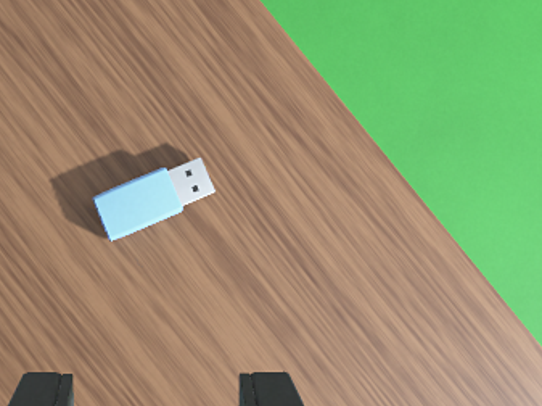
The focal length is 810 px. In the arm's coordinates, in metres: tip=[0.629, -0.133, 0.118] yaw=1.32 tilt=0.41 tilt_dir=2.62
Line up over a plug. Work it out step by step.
Plug: pixel (151, 197)
Where the gripper would land: (113, 340)
Offset right in the image ≈ 0.011 m
Offset up in the image ≈ 0.043 m
Image right, in the arm's axes = (cos(yaw), sin(yaw)) = (cos(1.32), sin(1.32)) = (0.248, 0.969)
Image up, in the arm's axes = (-sin(yaw), cos(yaw)) = (-0.969, 0.248)
Move = offset right · image right + offset up · image up = 0.011 · (0.248, 0.969) + 0.043 · (-0.969, 0.248) = (-0.039, 0.021) m
New position = tip + move = (0.629, -0.133) + (-0.039, 0.021) = (0.590, -0.112) m
Distance to move = √((-0.039)² + 0.021²) = 0.044 m
Already lined up (within 0.02 m)? 0.044 ≥ 0.02, so no
